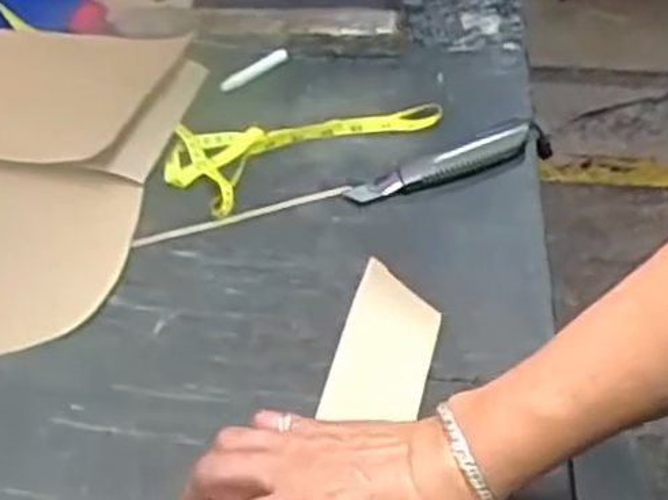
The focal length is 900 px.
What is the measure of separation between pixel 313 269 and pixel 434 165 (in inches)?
5.79

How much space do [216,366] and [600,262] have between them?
157.5 cm

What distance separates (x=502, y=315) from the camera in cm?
60.9

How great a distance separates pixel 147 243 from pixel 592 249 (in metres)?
1.553

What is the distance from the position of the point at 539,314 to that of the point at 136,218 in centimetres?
31.0

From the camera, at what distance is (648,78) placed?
85.07 inches

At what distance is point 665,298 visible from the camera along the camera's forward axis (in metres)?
0.410

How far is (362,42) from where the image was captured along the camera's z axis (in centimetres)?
88.4

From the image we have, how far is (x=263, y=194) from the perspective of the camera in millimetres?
726

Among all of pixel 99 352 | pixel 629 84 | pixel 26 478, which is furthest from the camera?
pixel 629 84

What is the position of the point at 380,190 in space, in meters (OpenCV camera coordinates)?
(0.037, -0.047, 0.721)

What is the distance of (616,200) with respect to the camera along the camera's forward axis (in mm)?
2163

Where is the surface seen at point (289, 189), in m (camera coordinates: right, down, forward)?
(-0.036, -0.049, 0.734)

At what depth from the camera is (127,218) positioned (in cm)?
68.8

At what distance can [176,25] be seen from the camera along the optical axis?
2.960 ft

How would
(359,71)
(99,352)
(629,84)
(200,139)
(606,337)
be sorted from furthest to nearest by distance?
1. (629,84)
2. (359,71)
3. (200,139)
4. (99,352)
5. (606,337)

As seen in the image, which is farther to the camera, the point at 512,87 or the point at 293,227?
the point at 512,87

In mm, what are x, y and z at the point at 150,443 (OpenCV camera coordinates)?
(-111, 117, 549)

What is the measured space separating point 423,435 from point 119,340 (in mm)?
249

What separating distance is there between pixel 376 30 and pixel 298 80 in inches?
3.79

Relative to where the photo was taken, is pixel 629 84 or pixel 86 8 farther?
pixel 629 84

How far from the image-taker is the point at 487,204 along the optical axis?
709 mm

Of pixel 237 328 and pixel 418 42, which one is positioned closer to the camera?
pixel 237 328
